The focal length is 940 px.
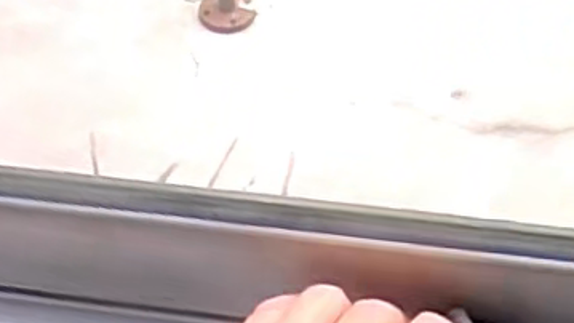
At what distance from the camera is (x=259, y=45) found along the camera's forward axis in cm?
183.6

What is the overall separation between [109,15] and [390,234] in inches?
65.17

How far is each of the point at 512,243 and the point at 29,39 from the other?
1674 millimetres

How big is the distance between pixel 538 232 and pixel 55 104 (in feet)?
4.87

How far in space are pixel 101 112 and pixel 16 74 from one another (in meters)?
0.21

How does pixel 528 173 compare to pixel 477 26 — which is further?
pixel 477 26

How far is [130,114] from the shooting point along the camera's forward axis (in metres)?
1.71

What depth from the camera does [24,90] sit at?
5.818 ft

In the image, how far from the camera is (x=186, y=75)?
179.0cm

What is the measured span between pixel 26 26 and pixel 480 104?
3.019 feet

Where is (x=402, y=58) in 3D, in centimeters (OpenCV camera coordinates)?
(21.7, -19.5, 180.8)

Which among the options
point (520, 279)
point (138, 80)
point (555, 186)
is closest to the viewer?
point (520, 279)

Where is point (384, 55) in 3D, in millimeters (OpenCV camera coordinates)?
(185, -202, 1819)

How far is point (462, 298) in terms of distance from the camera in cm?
36.9

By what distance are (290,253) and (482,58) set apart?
1478 millimetres

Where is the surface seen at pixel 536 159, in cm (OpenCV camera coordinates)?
(42.9, -0.3, 164.3)

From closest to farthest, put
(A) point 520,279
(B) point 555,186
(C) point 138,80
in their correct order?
(A) point 520,279
(B) point 555,186
(C) point 138,80

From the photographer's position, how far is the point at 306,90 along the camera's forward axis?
1.76 meters

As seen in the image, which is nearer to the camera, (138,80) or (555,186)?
(555,186)

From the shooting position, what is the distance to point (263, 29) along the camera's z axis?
187.0 cm

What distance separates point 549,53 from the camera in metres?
1.79

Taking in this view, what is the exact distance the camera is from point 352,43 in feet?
6.03

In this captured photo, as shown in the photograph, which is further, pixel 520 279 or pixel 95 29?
pixel 95 29
